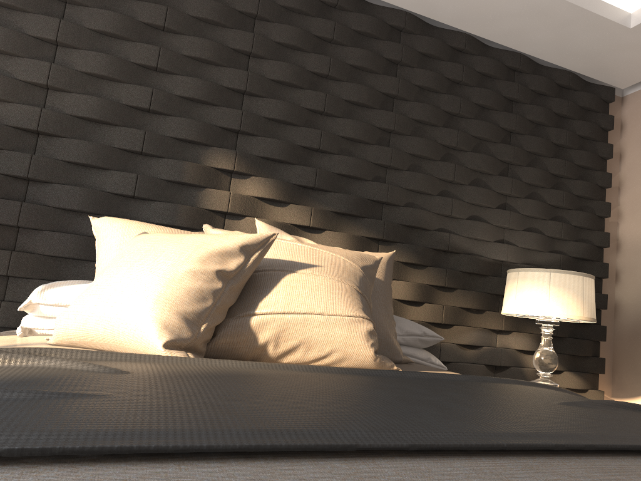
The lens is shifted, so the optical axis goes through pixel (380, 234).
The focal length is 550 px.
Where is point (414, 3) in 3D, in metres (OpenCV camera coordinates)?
(0.19, -1.26, 3.01)

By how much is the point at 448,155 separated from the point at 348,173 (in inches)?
25.6

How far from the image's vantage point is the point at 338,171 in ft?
9.24

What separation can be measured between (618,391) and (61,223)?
128 inches

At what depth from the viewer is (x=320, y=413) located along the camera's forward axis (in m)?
0.80

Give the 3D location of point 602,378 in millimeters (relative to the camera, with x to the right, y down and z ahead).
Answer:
(1418, 919, 3528)

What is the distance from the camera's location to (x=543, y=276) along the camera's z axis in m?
2.64

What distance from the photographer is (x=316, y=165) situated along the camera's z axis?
2801mm

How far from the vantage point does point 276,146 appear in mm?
2674

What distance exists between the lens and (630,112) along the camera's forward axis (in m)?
3.77

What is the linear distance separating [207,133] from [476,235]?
153 centimetres

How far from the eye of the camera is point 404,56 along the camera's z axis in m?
3.04

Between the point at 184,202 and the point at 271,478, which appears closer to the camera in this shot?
the point at 271,478

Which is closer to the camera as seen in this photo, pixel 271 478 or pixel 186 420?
pixel 271 478

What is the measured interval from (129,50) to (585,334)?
2958 millimetres

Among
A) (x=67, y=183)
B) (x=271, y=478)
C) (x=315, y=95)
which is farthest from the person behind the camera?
(x=315, y=95)

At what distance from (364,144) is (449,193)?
577mm

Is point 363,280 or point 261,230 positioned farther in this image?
point 261,230

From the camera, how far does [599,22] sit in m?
3.01

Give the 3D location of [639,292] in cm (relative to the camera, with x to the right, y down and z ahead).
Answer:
(163, 36, 347)

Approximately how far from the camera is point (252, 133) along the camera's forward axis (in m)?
2.65

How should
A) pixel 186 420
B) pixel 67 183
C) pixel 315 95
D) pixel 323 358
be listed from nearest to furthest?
1. pixel 186 420
2. pixel 323 358
3. pixel 67 183
4. pixel 315 95

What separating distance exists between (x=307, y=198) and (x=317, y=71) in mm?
659
